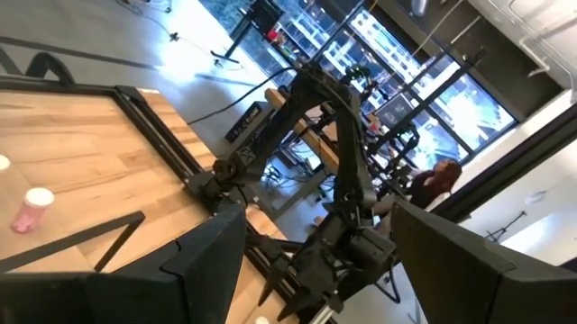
Moving straight along its axis, the tool tip reaches the level of the wide white cap near column 39, row 198 after 21.5 cm.
For alignment with the wide white cap near column 39, row 198, the direction of travel is left.
